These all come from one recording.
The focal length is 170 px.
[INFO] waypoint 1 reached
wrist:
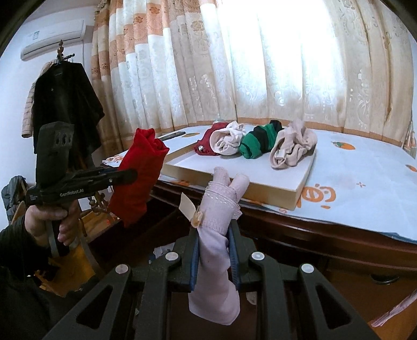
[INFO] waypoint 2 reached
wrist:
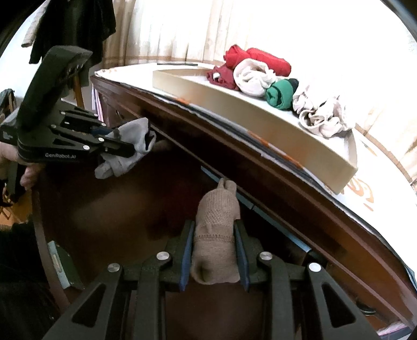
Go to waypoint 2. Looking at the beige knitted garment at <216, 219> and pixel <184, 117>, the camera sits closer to the beige knitted garment at <216, 219>.
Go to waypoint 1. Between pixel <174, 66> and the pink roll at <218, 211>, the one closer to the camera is the pink roll at <218, 211>.
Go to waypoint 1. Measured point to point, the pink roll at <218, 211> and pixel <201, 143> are 32.8 cm apart.
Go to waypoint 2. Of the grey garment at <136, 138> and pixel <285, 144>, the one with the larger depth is the grey garment at <136, 138>.
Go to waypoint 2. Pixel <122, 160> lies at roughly 18.1 cm from the camera.
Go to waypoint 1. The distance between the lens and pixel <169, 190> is 30.6 cm.
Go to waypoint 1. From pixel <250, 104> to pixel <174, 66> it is 49.9 cm.
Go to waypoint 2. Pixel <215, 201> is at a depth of 11.3 cm.
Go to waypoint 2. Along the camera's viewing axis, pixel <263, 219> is 26.7 cm out.
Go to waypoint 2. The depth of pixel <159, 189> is 28.3 cm.
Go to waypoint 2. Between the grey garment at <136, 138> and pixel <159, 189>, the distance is 12.4 cm.
